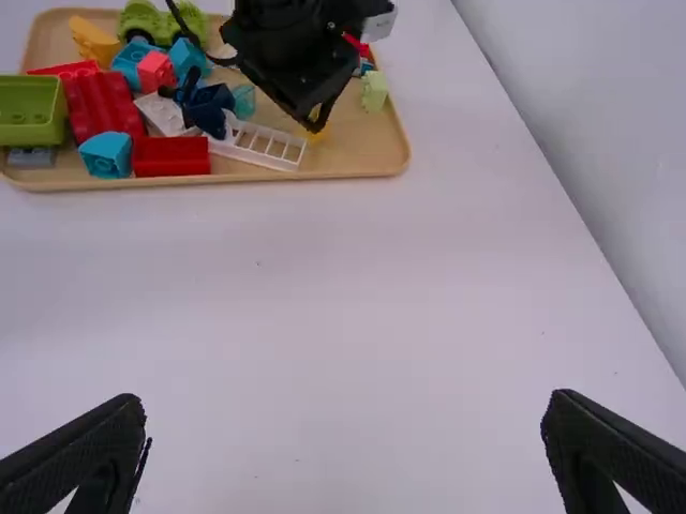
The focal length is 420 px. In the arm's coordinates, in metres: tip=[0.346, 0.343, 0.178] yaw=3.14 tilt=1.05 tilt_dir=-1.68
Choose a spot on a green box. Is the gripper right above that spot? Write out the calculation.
Green box: pixel (32, 101)
Where the gripper would land: (289, 496)
Gap right in the picture: about -0.245 m
Gap up in the picture: about 0.298 m
Picture right, in the arm's axes = (cos(yaw), sin(yaw)) = (cos(3.14), sin(3.14)) = (-1.000, 0.002)
Picture up, in the arm's axes = (-sin(yaw), cos(yaw)) = (-0.002, -1.000)
Move = gap right * picture right + gap up * picture up = -0.245 * (-1.000, 0.002) + 0.298 * (-0.002, -1.000) = (0.244, -0.298) m
Goal = tip + move = (0.346, 0.343) + (0.244, -0.298) = (0.590, 0.045) m
Length of the move = sqrt(0.244^2 + (-0.298)^2) = 0.385 m
Lined up (within 0.02 m)? 0.385 >= 0.02, so no
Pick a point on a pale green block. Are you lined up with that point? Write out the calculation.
Pale green block: pixel (375, 91)
Where the gripper would land: (289, 496)
Gap right in the picture: about 0.067 m
Gap up in the picture: about 0.388 m
Picture right, in the arm's axes = (cos(yaw), sin(yaw)) = (cos(3.14), sin(3.14)) = (-1.000, 0.002)
Picture up, in the arm's axes = (-sin(yaw), cos(yaw)) = (-0.002, -1.000)
Move = gap right * picture right + gap up * picture up = 0.067 * (-1.000, 0.002) + 0.388 * (-0.002, -1.000) = (-0.068, -0.388) m
Goal = tip + move = (0.346, 0.343) + (-0.068, -0.388) = (0.278, -0.045) m
Length of the move = sqrt((-0.068)^2 + (-0.388)^2) = 0.394 m
Lined up (within 0.02 m)? 0.394 >= 0.02, so no
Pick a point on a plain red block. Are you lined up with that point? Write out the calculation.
Plain red block: pixel (158, 155)
Where the gripper would land: (289, 496)
Gap right in the picture: about -0.133 m
Gap up in the picture: about 0.258 m
Picture right, in the arm's axes = (cos(yaw), sin(yaw)) = (cos(3.14), sin(3.14)) = (-1.000, 0.002)
Picture up, in the arm's axes = (-sin(yaw), cos(yaw)) = (-0.002, -1.000)
Move = gap right * picture right + gap up * picture up = -0.133 * (-1.000, 0.002) + 0.258 * (-0.002, -1.000) = (0.132, -0.258) m
Goal = tip + move = (0.346, 0.343) + (0.132, -0.258) = (0.478, 0.085) m
Length of the move = sqrt(0.132^2 + (-0.258)^2) = 0.290 m
Lined up (within 0.02 m)? 0.290 >= 0.02, so no
